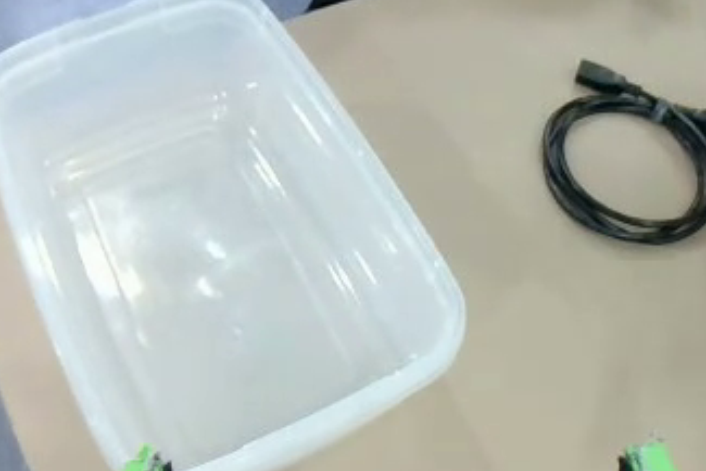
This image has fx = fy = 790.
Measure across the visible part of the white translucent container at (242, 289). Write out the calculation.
True size ≈ 21.1 cm
Edges: (39, 305), (375, 156)
Size in pixels = √((375 - 39)² + (305 - 156)²) = 368 px
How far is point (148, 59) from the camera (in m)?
0.546
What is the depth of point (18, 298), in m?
0.520
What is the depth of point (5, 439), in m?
1.298
